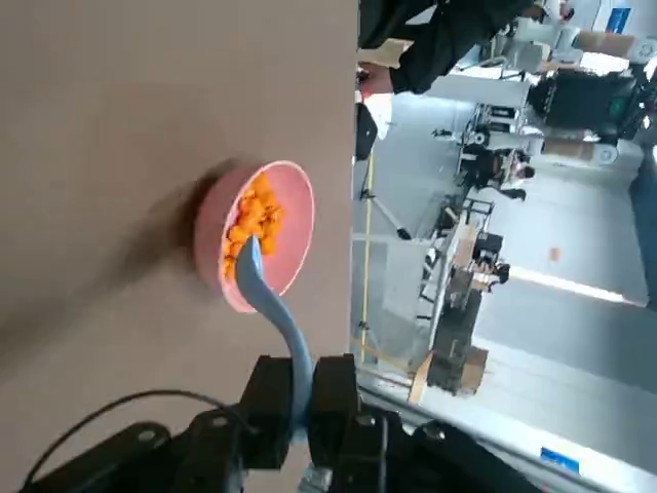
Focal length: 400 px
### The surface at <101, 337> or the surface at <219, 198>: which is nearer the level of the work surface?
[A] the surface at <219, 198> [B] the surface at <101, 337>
B

